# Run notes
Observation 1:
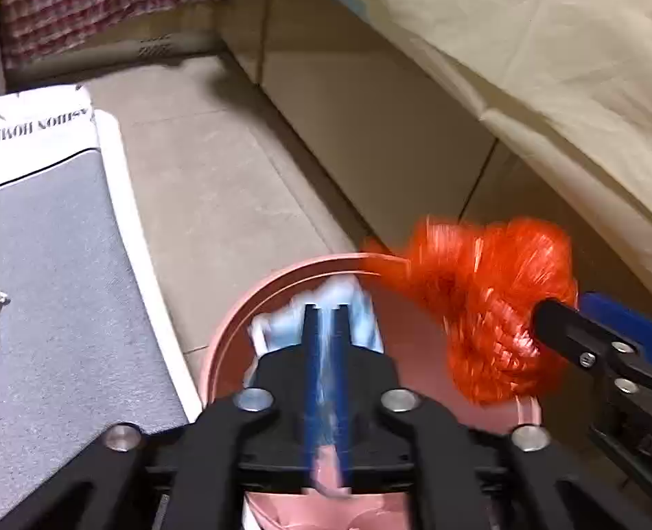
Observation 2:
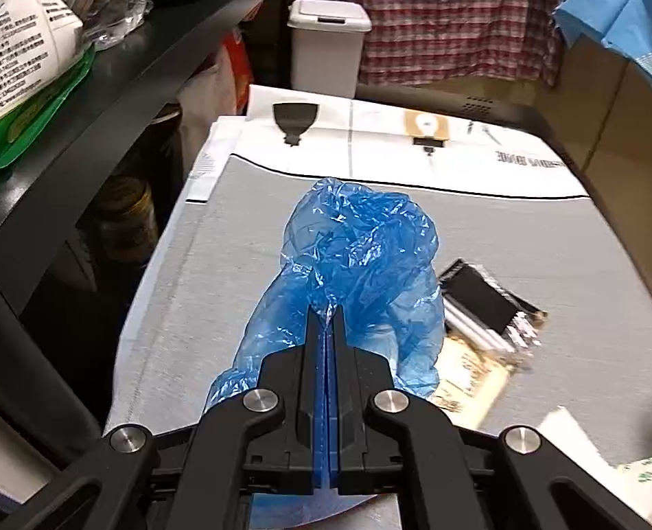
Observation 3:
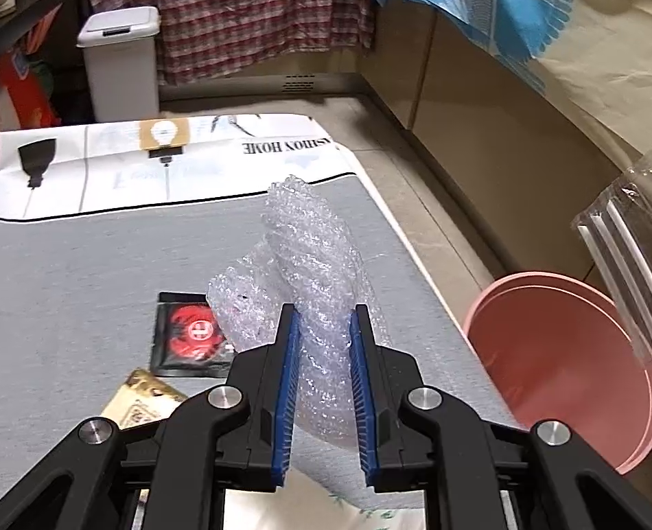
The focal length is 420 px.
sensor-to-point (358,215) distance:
40.6 cm
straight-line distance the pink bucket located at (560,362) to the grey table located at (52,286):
57.6 cm
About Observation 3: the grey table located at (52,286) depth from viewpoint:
30.8 cm
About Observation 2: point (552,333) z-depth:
31.3 cm
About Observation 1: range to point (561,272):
16.6 cm
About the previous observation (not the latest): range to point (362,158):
46.4 cm
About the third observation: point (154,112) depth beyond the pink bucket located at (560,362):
46.1 cm
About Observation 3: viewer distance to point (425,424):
7.7 cm
